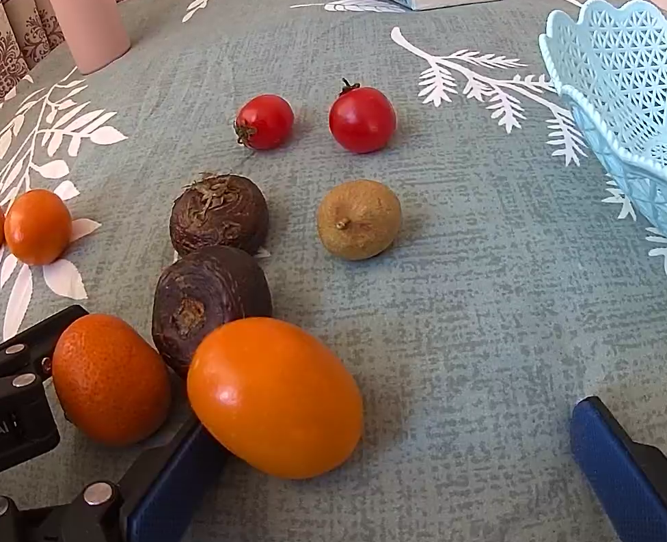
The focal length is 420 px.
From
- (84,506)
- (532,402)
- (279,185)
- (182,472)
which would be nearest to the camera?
(84,506)

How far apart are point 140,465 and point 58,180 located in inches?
8.83

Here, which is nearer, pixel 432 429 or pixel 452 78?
pixel 432 429

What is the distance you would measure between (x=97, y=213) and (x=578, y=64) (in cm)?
24.2

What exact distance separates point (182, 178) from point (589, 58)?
204 millimetres

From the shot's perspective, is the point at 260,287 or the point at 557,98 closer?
the point at 260,287

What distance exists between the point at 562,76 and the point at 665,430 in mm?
124

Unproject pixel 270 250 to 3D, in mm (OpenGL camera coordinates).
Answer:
(-23, 8, -155)

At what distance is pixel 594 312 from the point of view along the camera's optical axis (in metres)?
0.115

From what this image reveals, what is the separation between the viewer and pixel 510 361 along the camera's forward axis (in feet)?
0.368

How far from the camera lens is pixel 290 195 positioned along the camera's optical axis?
6.79 inches

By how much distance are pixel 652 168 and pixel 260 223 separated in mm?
126

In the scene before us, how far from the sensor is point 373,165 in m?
0.176

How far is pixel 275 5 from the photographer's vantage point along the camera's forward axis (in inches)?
13.44

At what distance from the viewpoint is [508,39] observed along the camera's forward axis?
24.0cm

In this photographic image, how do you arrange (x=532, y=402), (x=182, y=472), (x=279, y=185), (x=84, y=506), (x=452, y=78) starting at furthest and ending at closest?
(x=452, y=78), (x=279, y=185), (x=532, y=402), (x=182, y=472), (x=84, y=506)

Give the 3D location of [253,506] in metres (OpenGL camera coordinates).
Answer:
(-0.023, -0.061, -0.097)

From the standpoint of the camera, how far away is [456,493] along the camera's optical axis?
9.1 cm

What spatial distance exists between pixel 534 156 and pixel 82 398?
0.190 m

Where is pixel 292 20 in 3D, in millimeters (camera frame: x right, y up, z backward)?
(-40, 203, -300)

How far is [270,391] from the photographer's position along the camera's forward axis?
86 millimetres

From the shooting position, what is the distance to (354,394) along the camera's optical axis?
98 mm

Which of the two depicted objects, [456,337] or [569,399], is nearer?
[569,399]
